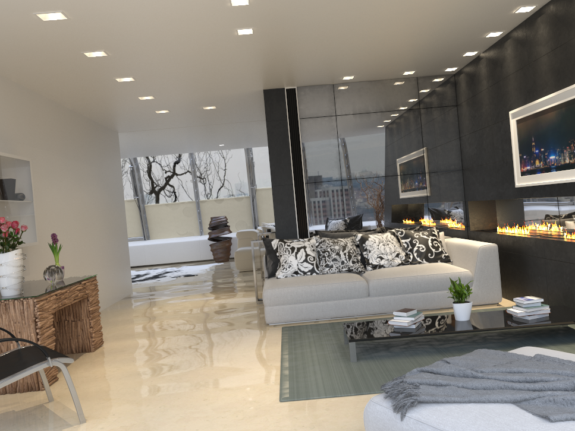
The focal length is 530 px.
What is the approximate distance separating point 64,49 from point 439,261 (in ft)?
15.5

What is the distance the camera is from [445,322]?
445 cm

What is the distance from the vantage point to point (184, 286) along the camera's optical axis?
9.79 metres

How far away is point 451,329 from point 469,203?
3255 mm

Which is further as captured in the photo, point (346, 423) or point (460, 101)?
point (460, 101)

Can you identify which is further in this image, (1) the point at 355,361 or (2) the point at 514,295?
(2) the point at 514,295

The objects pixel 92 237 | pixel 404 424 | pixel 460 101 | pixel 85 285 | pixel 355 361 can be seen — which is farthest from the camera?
pixel 92 237

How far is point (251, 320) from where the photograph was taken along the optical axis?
20.2ft

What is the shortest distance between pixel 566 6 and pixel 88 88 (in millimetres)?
5072

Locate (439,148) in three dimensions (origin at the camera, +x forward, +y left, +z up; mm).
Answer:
(7158, -2060, 909)

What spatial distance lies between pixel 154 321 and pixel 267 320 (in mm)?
1708

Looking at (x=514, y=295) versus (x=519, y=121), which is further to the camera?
(x=514, y=295)

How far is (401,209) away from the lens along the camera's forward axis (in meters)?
7.16

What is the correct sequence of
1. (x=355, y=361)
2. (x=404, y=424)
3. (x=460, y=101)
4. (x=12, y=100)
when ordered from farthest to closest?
(x=460, y=101) → (x=12, y=100) → (x=355, y=361) → (x=404, y=424)

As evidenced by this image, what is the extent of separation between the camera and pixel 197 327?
606 cm

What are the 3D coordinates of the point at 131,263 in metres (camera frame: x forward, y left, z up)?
(14.65, 4.32, -1.33)

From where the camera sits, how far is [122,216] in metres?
9.28

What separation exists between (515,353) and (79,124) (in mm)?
6782

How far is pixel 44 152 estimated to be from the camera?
633 cm

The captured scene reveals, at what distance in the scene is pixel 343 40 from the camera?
5264 millimetres

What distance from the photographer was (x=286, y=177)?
7.12m

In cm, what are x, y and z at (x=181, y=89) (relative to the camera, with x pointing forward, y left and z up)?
(673, 136, 161)

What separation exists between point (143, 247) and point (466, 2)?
11855 mm
